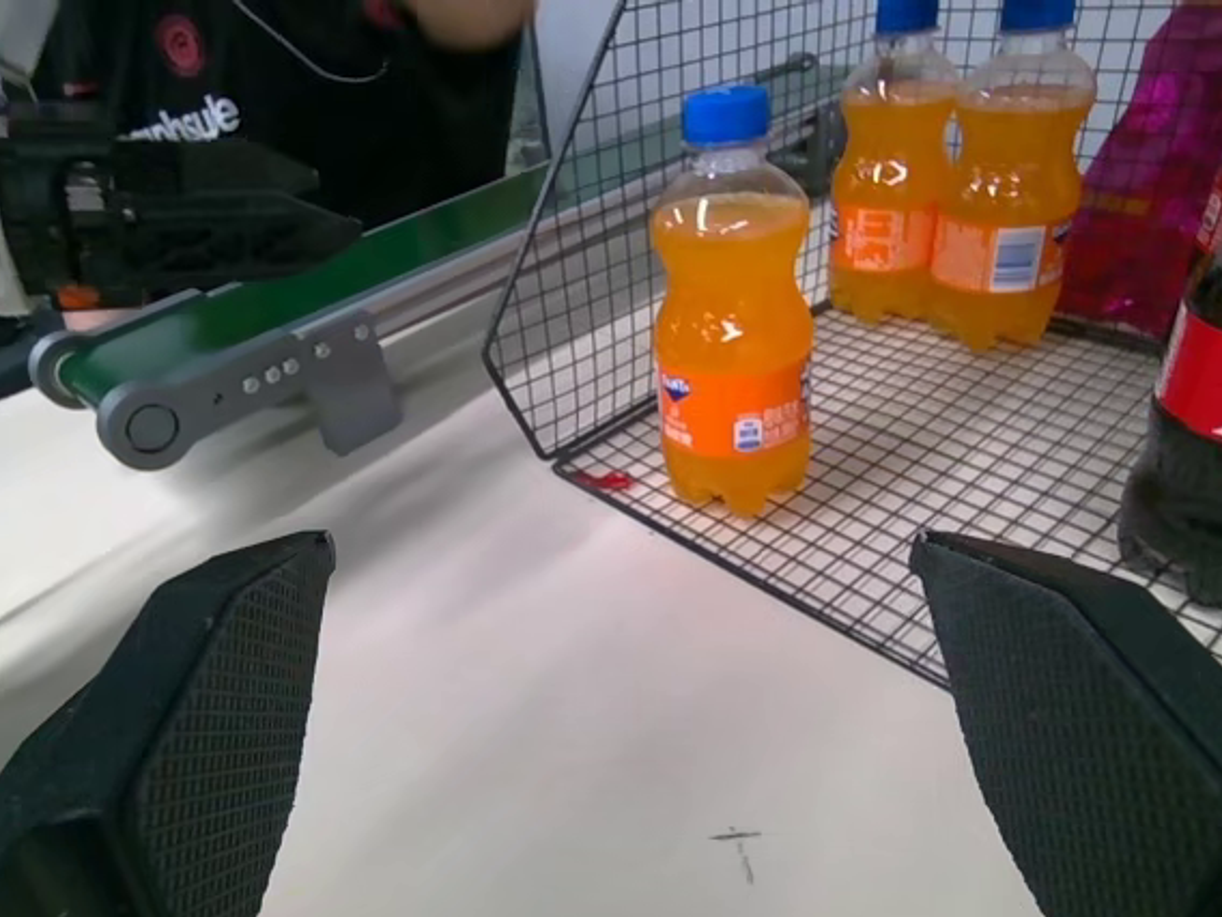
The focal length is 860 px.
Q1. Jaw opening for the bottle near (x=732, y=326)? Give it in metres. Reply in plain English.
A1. The bottle near (x=732, y=326) has a width of 0.05 m.

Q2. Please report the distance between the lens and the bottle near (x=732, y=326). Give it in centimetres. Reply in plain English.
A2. The distance between the lens and the bottle near (x=732, y=326) is 31 cm.

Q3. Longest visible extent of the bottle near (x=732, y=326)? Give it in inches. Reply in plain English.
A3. In real life, the bottle near (x=732, y=326) is about 6 in long.

